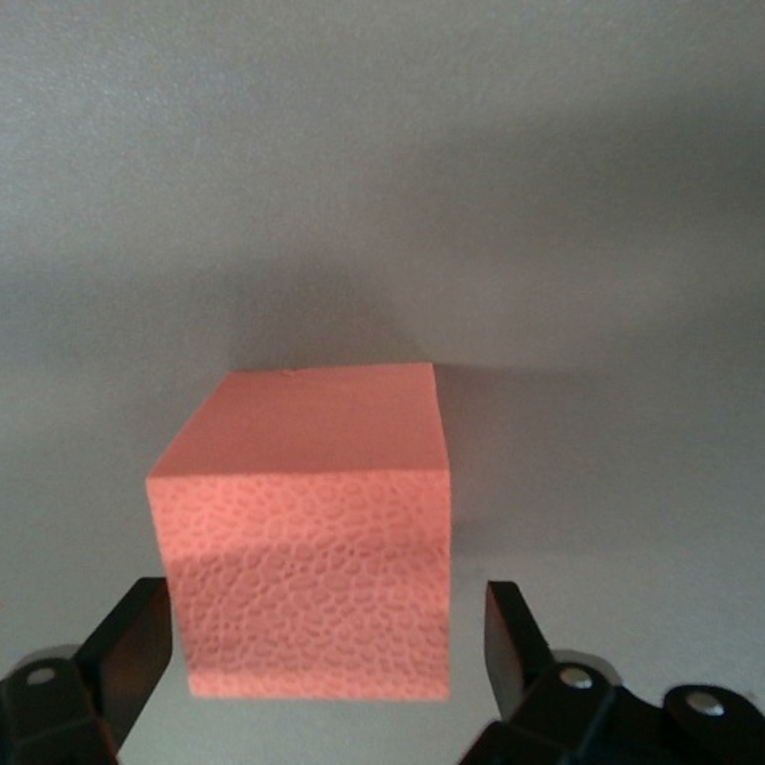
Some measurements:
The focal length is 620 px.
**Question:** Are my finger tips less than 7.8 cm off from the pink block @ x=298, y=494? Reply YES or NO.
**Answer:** YES

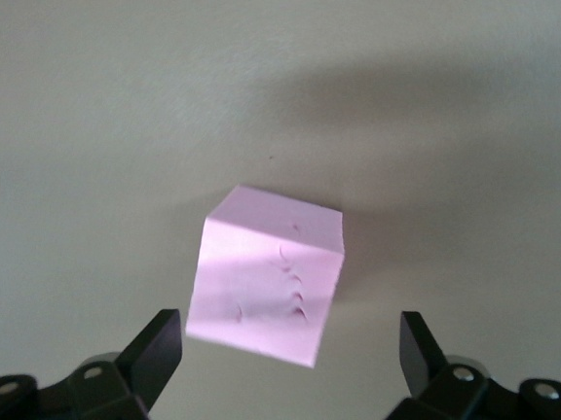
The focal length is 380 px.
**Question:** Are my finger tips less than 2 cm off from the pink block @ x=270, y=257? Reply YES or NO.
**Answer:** NO

